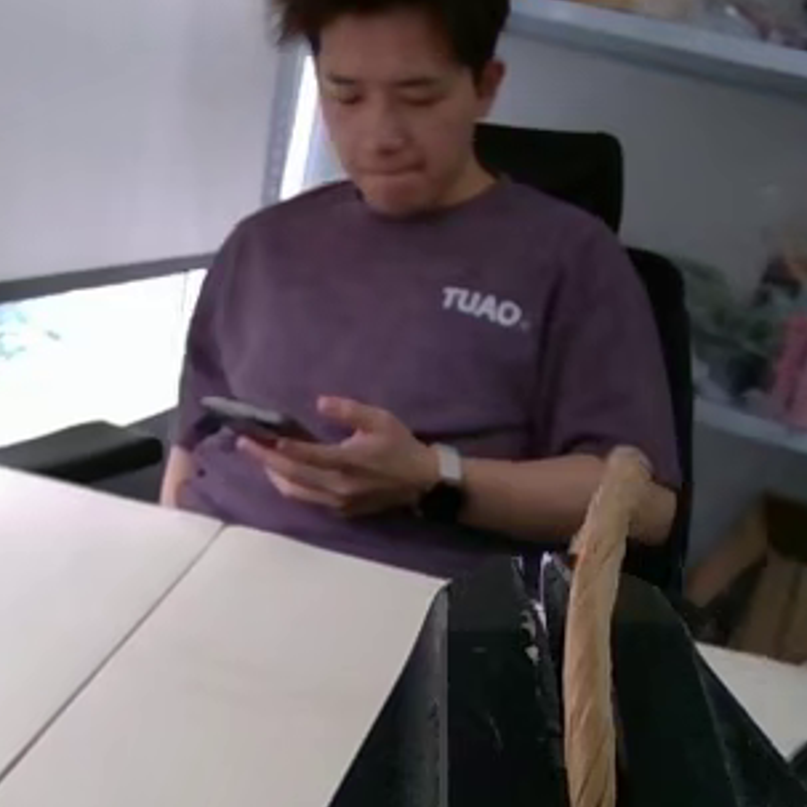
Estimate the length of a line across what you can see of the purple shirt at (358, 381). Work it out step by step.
Physical size ≈ 45.3 cm
Endpoints: (181, 384), (663, 376)
Apparent size = sqrt((663 - 181)^2 + (384 - 376)^2) = 482 px
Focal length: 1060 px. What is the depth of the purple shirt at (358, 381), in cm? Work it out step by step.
Depth = focal length * physical size / apparent size = 1060 * 45.3 / 482 = 99.6 cm
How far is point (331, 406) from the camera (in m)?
0.880
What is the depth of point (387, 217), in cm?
94.8
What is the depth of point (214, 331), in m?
1.001
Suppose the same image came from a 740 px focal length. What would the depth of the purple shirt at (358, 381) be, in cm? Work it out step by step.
Depth = focal length * physical size / apparent size = 740 * 45.3 / 482 = 69.5 cm
